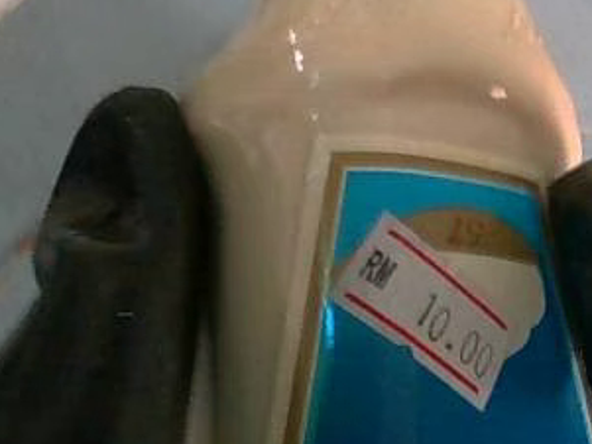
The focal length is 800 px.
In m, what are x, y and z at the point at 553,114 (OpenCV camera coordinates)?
(0.032, -0.013, 0.097)

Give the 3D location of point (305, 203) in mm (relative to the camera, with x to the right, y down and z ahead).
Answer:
(1, -2, 83)

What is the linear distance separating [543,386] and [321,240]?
28 mm

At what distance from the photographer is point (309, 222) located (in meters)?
0.08

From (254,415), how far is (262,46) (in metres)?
0.04

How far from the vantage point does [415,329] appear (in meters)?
0.08

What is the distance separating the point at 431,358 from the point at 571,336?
1.9 centimetres

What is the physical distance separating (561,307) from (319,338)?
0.03 meters

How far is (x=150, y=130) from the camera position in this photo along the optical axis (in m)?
0.09

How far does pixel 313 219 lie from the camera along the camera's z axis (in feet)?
0.27

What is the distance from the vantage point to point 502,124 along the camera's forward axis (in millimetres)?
91

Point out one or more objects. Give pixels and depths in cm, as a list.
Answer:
- mayonnaise bottle (408,348): 8.0 cm

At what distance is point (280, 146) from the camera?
85 millimetres

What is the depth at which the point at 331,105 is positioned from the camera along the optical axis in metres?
0.09

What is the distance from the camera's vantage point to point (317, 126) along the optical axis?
0.277 ft
